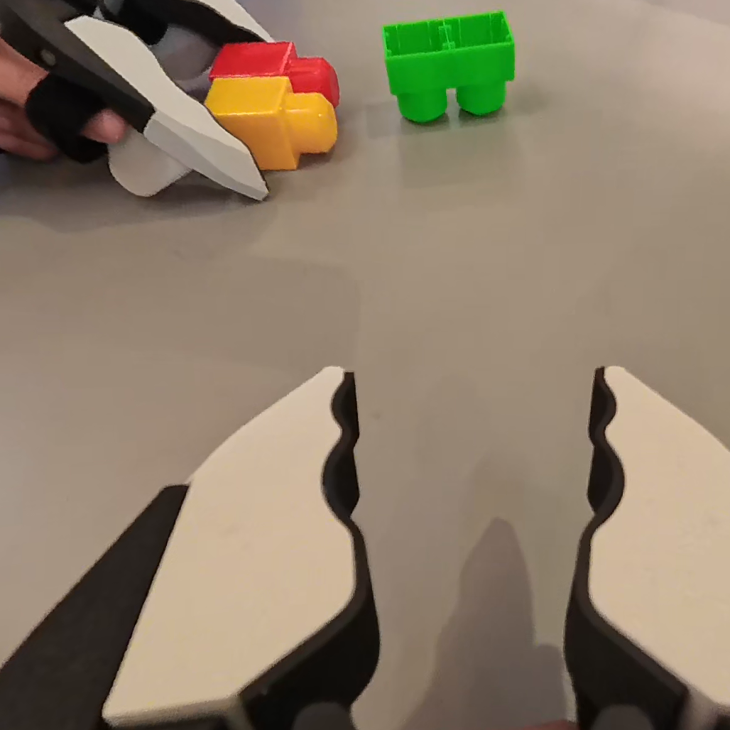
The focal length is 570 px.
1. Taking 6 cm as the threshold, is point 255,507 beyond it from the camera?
Yes.
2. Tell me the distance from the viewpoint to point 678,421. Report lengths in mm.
Approx. 95 mm.
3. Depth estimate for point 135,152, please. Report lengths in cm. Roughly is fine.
Approx. 30 cm.
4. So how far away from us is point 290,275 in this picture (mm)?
Approx. 276 mm.
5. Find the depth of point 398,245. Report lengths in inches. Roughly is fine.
Approx. 11 in.
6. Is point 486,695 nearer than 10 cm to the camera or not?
No.
